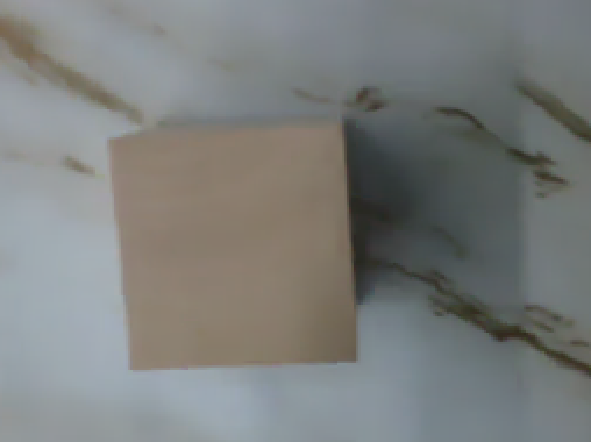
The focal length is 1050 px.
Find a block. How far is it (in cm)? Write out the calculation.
Pixel: (231, 191)
Endpoints: (226, 126), (242, 363)
Size in pixels = sqrt((242 - 226)**2 + (363 - 126)**2) = 238 px
True size ~ 5.8 cm
Distance from the camera = focal length * true size / size in pixels = 1050 * 5.8 / 238 = 25.6 cm
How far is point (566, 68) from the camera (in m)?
0.295
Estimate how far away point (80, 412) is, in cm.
32.5
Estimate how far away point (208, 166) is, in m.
0.251
